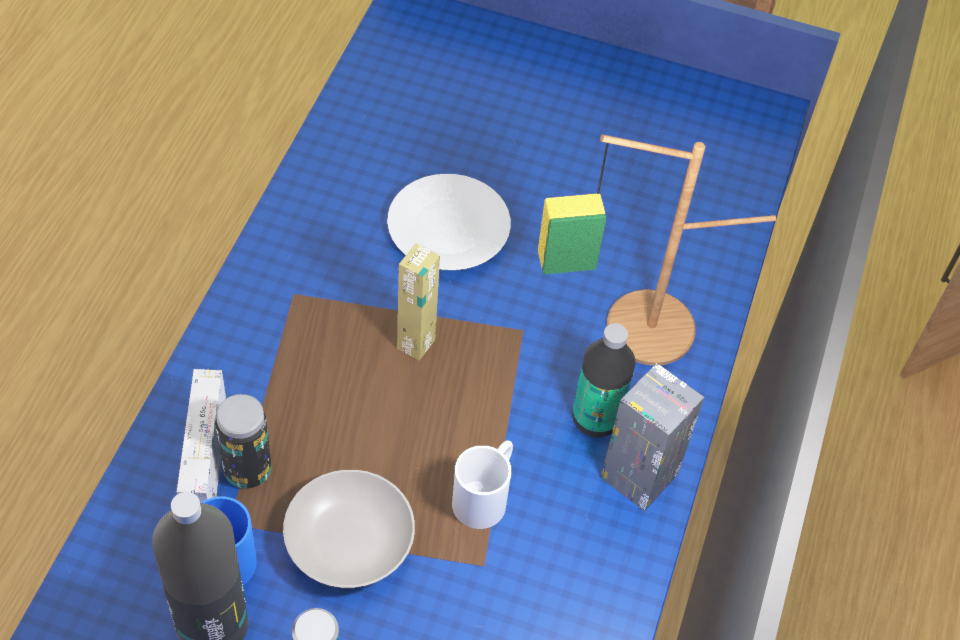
The camera sees the box at pixel x=202, y=436 at a depth of 1.9 m.
Pixel x=347, y=558 lies at roughly 1.9 m from the camera.
By my estimate, the sponge at pixel x=571, y=233 is 1.8 m from the camera.
